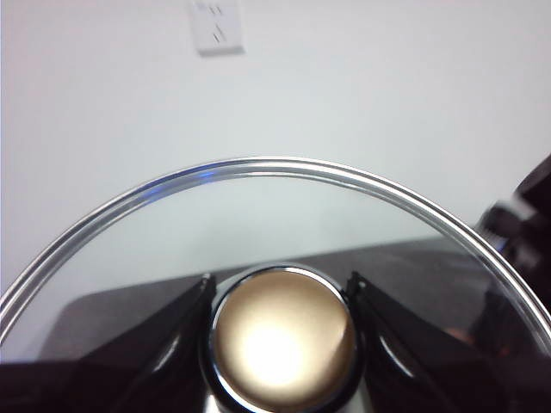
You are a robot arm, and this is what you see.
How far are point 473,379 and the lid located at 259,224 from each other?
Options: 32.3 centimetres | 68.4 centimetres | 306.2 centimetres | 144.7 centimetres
68.4 centimetres
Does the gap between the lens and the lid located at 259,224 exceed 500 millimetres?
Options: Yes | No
Yes
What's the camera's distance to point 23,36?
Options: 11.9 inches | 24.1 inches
24.1 inches
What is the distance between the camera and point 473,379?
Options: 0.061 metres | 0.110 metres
0.061 metres
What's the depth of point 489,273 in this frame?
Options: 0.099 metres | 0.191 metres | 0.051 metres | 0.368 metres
0.191 metres
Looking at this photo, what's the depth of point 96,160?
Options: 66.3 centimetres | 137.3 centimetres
66.3 centimetres
